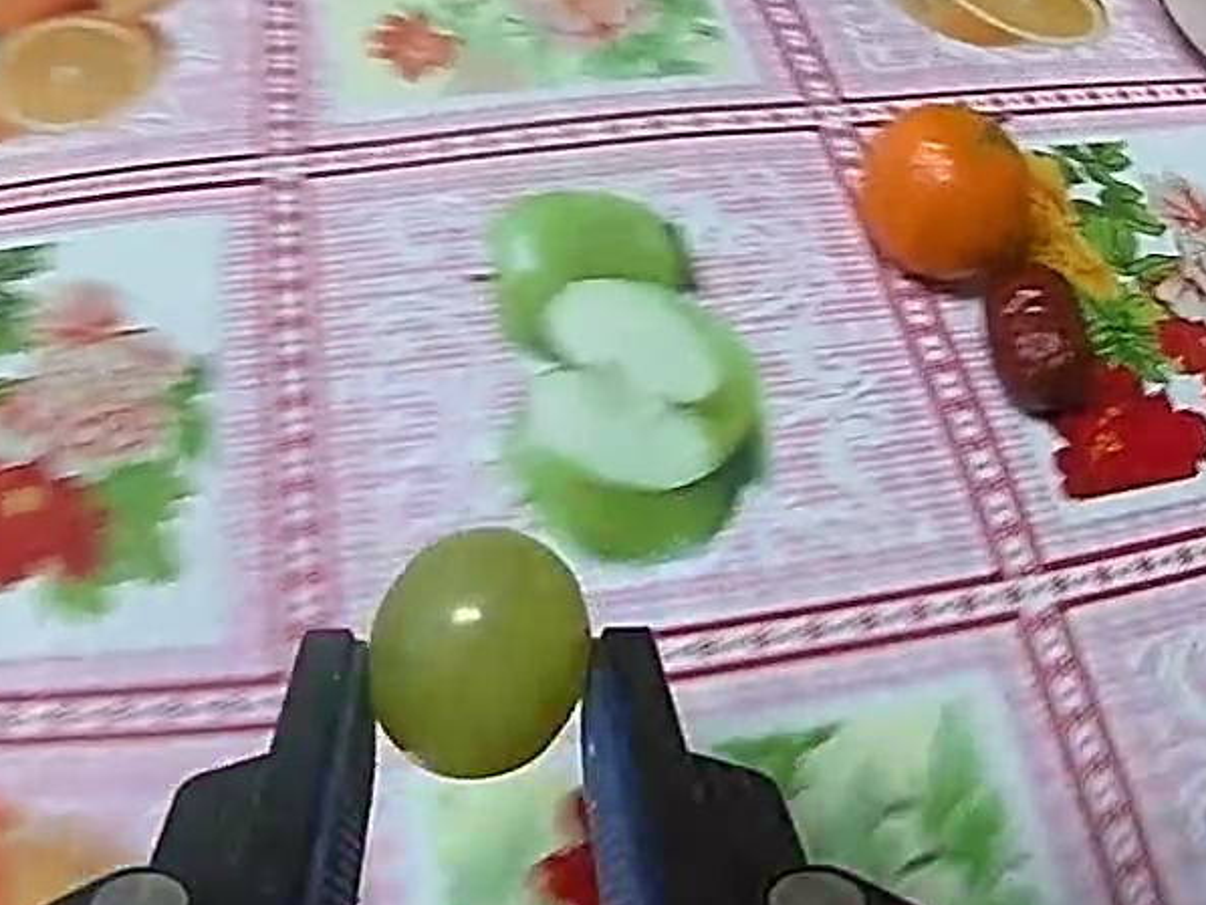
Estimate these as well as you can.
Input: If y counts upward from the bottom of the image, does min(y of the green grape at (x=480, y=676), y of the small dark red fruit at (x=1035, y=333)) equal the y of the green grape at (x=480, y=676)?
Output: Yes.
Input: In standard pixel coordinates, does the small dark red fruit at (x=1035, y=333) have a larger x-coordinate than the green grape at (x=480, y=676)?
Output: Yes.
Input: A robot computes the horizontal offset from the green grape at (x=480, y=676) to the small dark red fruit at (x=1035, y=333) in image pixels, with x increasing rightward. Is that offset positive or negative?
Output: Positive.
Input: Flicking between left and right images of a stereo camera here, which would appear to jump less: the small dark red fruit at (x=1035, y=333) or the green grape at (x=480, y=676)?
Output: The small dark red fruit.
